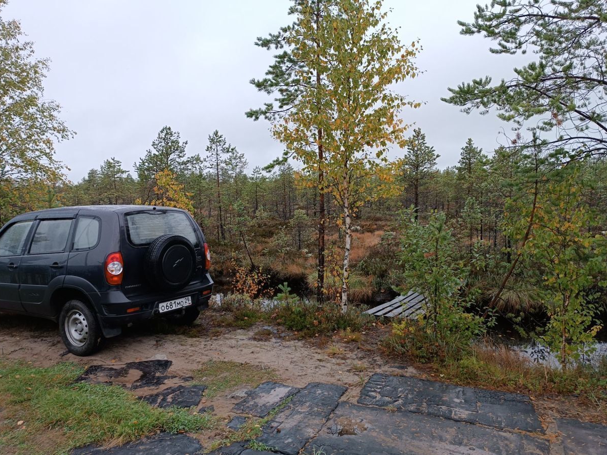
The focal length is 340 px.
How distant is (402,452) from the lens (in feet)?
7.67

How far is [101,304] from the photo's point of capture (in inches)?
164

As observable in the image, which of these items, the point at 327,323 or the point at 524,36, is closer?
the point at 524,36

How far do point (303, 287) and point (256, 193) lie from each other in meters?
21.5

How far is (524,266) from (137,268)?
5507 mm

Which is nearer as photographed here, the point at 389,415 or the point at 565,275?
the point at 389,415

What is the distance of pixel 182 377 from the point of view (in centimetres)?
377

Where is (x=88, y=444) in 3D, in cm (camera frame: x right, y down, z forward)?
(-163, 164, 261)

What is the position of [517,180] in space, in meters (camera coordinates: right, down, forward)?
(2.46, -0.54, 3.90)

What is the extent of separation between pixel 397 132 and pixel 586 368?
4096 mm

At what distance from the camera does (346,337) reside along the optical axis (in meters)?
4.98

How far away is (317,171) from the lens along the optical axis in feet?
20.1

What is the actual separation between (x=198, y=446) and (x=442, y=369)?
8.53 feet

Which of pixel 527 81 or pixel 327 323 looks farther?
pixel 327 323

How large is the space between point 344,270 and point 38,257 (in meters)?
4.53

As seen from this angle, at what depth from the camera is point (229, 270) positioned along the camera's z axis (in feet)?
61.2

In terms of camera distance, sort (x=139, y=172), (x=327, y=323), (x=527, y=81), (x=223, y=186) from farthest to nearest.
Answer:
(x=223, y=186)
(x=139, y=172)
(x=327, y=323)
(x=527, y=81)

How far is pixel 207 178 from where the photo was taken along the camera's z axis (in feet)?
101

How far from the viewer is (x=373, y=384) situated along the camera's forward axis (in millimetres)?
3480

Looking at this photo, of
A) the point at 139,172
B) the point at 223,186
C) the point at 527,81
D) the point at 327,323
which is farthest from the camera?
the point at 223,186

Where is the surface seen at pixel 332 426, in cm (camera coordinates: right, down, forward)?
(23, 157, 269)

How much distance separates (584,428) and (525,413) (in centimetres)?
39

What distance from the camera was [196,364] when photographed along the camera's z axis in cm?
413
